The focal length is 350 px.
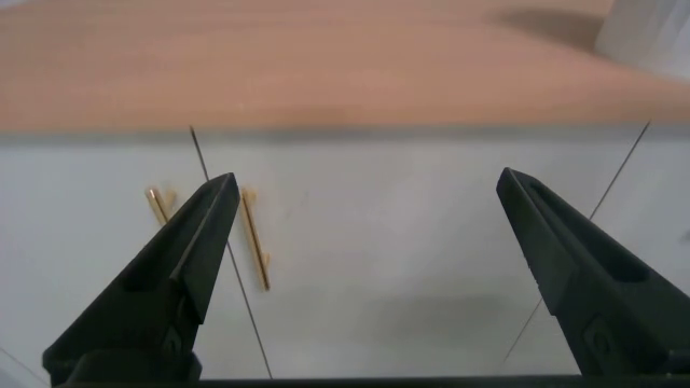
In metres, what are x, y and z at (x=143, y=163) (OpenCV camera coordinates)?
(-0.175, -0.030, 0.307)

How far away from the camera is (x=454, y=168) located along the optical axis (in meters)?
0.317

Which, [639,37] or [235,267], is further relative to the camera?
[235,267]

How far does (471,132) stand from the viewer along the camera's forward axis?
29.1 cm

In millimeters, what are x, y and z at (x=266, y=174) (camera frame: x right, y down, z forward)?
(-69, -22, 317)

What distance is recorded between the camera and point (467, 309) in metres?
0.482

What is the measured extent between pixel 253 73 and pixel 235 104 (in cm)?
5.1

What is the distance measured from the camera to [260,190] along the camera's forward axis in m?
0.330

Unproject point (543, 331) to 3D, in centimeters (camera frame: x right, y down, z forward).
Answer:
(31.0, 20.6, 53.8)

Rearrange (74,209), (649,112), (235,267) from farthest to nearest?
(235,267) → (74,209) → (649,112)

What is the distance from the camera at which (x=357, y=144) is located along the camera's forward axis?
29.8 centimetres

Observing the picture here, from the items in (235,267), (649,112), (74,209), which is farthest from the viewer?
(235,267)

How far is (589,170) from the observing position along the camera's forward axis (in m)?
0.321

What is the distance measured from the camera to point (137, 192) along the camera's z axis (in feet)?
1.085

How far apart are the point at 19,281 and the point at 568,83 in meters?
0.624

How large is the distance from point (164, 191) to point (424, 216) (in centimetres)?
25.3

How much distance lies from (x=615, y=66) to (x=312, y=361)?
570 millimetres

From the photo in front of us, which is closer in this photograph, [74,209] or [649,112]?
[649,112]

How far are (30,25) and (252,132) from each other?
1.366ft

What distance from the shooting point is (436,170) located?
318mm

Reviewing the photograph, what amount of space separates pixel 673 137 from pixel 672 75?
0.052 metres

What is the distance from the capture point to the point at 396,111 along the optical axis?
10.62 inches
